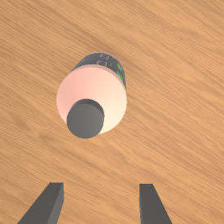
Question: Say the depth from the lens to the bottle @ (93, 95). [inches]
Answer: 9.2 inches

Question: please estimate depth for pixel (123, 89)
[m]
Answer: 0.260 meters

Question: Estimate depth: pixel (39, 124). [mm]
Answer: 400 millimeters

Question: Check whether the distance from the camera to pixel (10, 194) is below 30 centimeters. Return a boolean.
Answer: false

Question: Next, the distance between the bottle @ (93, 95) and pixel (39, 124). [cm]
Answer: 19.2 centimeters

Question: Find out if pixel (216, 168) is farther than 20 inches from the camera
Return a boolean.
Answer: false

